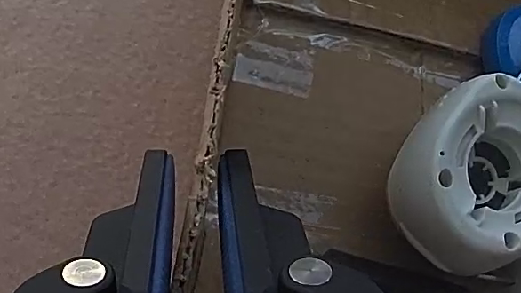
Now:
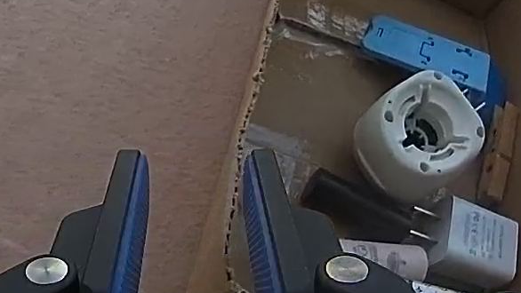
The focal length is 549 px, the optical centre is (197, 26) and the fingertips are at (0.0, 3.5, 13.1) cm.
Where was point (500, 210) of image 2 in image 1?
out of view
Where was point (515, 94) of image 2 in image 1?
out of view
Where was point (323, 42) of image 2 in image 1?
[320, 30]
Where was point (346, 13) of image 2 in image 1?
out of view
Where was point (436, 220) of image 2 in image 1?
[507, 286]
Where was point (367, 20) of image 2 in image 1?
out of view
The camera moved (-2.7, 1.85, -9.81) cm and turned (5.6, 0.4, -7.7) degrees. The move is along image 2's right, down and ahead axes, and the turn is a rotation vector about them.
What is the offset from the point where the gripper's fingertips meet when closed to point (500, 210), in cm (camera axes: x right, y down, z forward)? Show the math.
In image 1: out of view, so can't triangulate
Depth by eye ≈ 25.6 cm
Right of the camera ≈ 16.7 cm
Down from the camera ≈ 10.2 cm
From the fingertips = (right, down, depth) - fingertips = (16.7, 10.2, 25.6) - (0.0, 3.5, 13.1) = (16.7, 6.7, 12.5) cm
Between the fingers? no
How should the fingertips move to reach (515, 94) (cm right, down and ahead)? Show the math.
In image 1: out of view, so can't triangulate
Depth by eye ≈ 29.0 cm
Right of the camera ≈ 19.2 cm
Down from the camera ≈ 4.2 cm
From the fingertips = (right, down, depth) - fingertips = (19.2, 4.2, 29.0) - (0.0, 3.5, 13.1) = (19.2, 0.7, 15.9) cm
Between the fingers? no
